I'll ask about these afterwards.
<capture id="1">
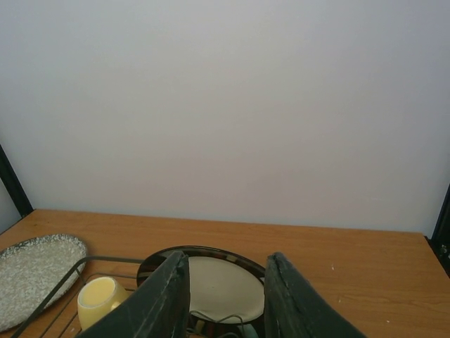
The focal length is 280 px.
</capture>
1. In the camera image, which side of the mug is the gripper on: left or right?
right
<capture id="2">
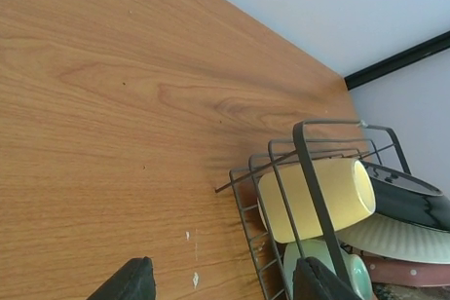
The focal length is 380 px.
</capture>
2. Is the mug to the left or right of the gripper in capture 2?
right
